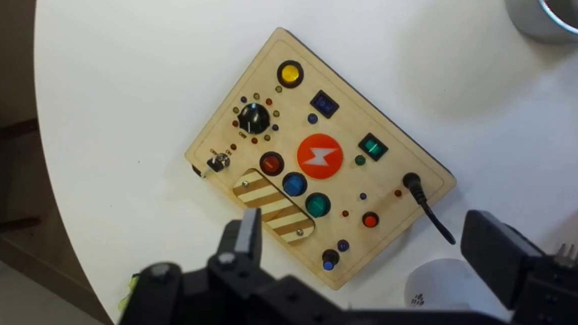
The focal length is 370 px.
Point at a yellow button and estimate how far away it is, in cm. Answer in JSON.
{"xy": [289, 71], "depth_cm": 30.4}
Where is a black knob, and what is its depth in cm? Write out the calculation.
Location: (254, 118)
Endpoints: (238, 118), (269, 118)
Apparent size = 269 - 238 = 31 px
Physical size ≈ 2.8 cm
Distance from the camera = focal length * physical size / apparent size = 370 * 2.8 / 31 = 33.4 cm
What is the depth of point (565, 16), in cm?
25.2
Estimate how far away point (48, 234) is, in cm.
146.7
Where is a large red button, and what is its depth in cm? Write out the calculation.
Location: (318, 149)
Endpoints: (308, 136), (331, 176)
Apparent size = sqrt((331 - 308)^2 + (176 - 136)^2) = 46 px
Physical size ≈ 3.9 cm
Distance from the camera = focal length * physical size / apparent size = 370 * 3.9 / 46 = 31.4 cm
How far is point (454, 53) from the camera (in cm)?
30.0
